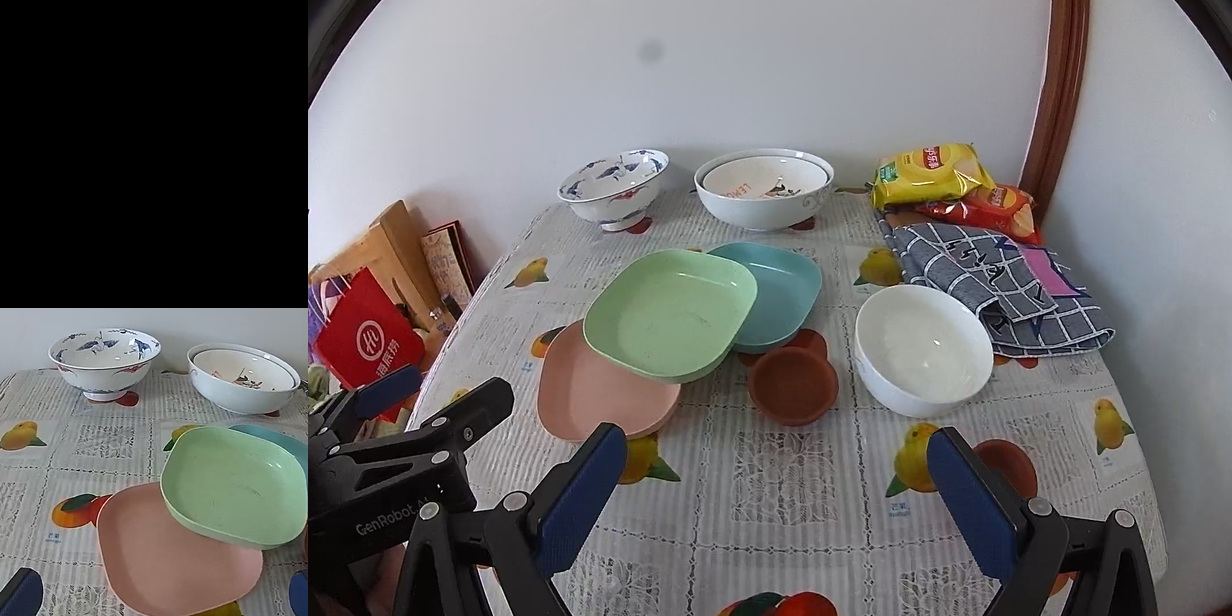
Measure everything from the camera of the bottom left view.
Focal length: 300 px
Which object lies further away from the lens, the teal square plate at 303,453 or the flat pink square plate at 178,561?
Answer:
The teal square plate
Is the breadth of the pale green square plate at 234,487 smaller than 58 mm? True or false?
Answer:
False
